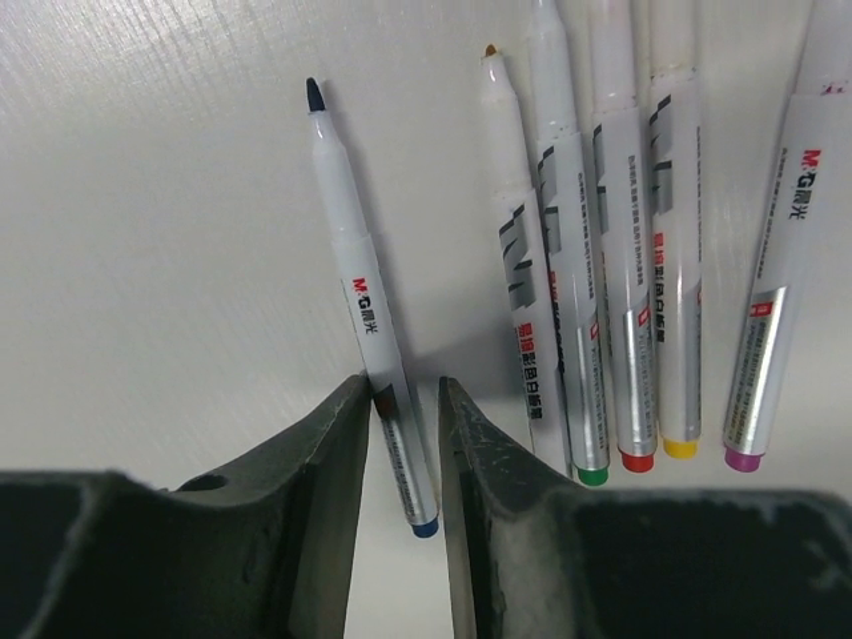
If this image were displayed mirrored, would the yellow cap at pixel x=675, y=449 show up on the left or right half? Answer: Left.
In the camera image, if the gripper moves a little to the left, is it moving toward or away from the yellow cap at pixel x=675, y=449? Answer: Away from.
